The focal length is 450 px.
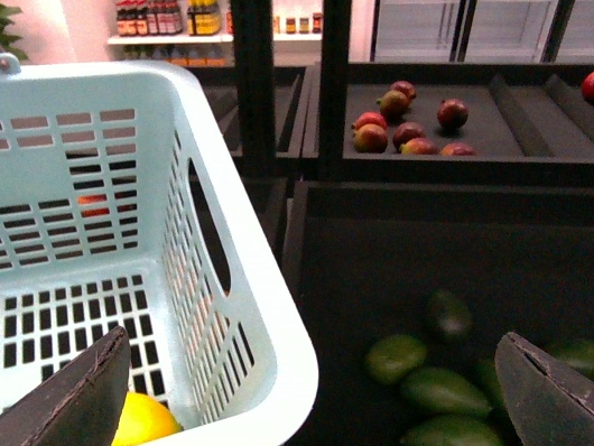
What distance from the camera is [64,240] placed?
1.262 feet

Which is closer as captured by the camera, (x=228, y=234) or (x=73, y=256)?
(x=228, y=234)

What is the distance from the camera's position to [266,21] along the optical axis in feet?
1.872

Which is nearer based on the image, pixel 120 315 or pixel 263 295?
pixel 263 295

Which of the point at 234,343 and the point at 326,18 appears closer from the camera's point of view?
the point at 234,343

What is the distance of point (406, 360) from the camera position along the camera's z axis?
52.9 centimetres

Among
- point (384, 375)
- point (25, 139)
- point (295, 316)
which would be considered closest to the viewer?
point (295, 316)

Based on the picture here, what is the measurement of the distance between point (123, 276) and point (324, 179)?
46.3 cm

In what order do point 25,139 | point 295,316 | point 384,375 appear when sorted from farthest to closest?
point 384,375 → point 25,139 → point 295,316

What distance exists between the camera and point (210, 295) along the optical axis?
11.14 inches

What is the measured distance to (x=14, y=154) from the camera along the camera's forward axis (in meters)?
0.323

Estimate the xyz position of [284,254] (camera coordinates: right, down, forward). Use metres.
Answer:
(-0.014, 0.035, 0.479)

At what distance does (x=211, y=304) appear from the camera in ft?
0.932

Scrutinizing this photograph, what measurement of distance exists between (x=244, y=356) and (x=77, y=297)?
0.240 m

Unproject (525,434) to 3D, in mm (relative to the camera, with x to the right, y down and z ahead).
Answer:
(47, 43, 91)

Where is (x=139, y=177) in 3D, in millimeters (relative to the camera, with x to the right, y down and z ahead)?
(-133, -38, 374)

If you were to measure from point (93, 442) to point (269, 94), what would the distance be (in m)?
0.602

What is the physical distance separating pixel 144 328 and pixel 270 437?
10.22 inches

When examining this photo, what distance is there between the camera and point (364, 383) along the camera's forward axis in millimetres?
523

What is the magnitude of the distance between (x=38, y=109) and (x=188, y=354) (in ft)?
0.692

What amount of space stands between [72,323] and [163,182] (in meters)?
0.149

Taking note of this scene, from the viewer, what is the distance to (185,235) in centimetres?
32.5

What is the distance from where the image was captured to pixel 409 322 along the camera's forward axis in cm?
63.6
